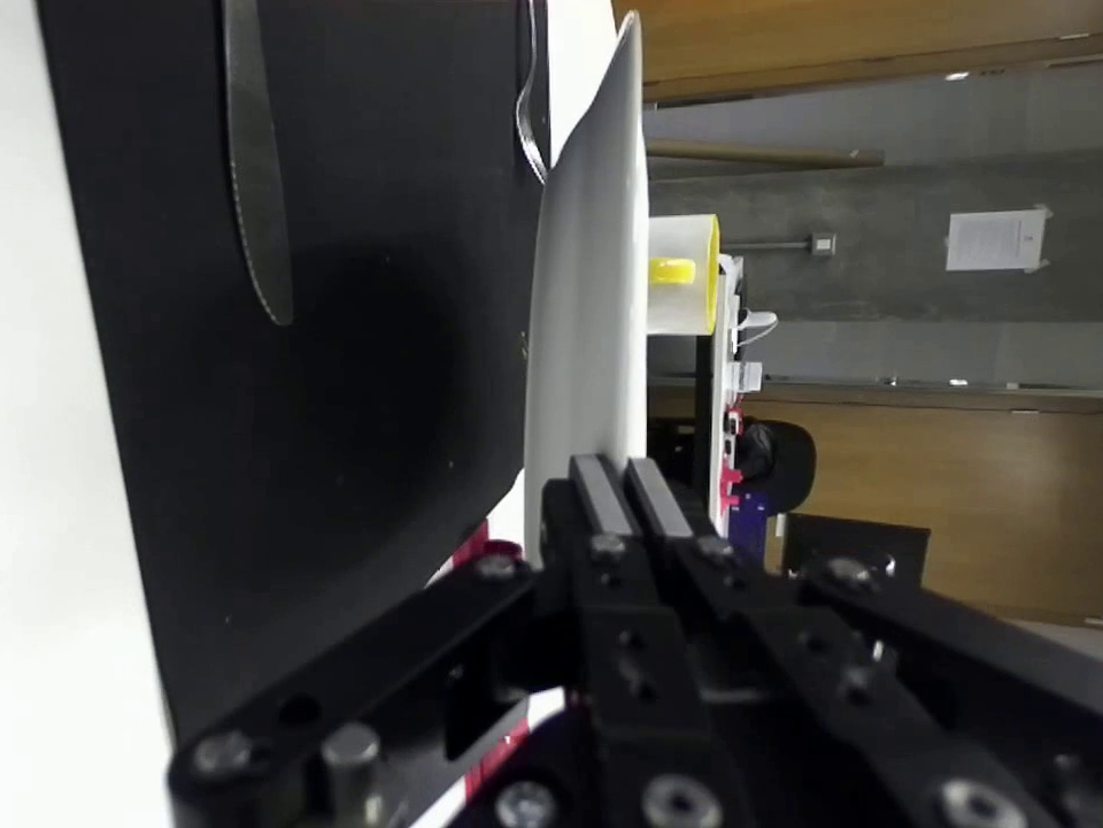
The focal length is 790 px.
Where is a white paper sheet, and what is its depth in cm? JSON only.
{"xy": [995, 239], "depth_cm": 380.2}
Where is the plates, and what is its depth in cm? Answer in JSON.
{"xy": [581, 311], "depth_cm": 19.8}
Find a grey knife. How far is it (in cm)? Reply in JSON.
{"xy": [260, 196], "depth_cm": 22.0}
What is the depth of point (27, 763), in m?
0.162
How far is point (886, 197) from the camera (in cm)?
392.8
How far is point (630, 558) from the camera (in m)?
0.125
